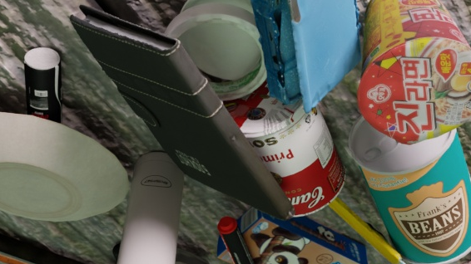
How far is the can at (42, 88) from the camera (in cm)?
69.9
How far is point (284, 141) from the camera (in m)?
0.667
